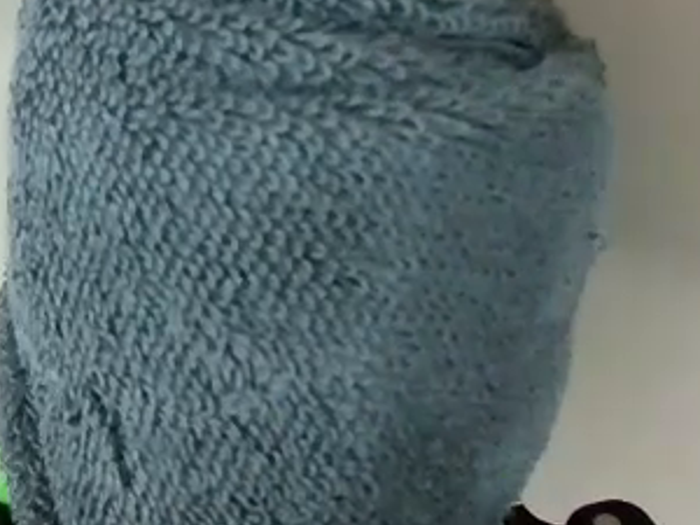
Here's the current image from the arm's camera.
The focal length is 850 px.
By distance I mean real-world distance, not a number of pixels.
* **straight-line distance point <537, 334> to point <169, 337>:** 3.8 centimeters
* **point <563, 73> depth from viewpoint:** 8.2 centimeters
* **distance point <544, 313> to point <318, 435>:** 2.7 centimeters
